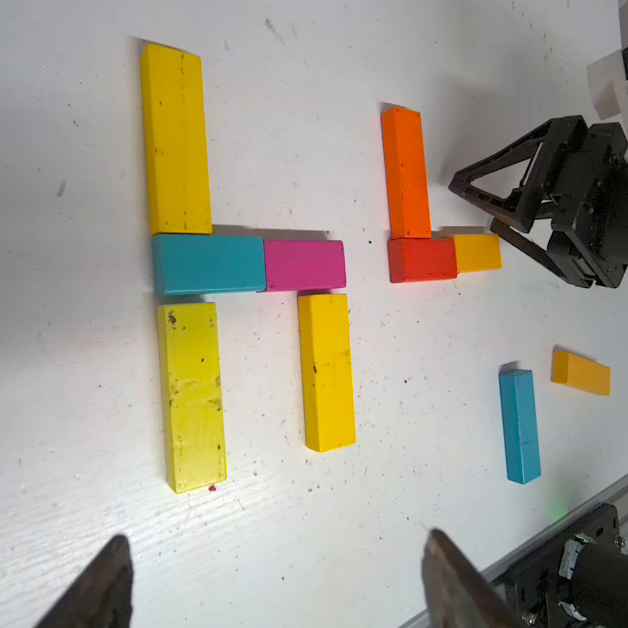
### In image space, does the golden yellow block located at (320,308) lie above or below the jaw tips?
above

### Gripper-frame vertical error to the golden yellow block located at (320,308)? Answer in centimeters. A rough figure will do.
down 3

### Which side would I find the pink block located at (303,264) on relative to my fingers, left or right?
right

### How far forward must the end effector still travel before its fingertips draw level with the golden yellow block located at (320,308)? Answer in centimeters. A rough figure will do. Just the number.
17

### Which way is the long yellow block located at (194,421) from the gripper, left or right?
left

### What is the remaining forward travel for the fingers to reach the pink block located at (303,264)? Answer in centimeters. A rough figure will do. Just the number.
18

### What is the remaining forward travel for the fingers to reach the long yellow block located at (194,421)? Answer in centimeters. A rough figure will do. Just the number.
11

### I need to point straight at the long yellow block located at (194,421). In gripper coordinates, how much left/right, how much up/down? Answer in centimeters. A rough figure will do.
left 4 and down 6

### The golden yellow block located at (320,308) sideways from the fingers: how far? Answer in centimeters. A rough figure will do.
right 3

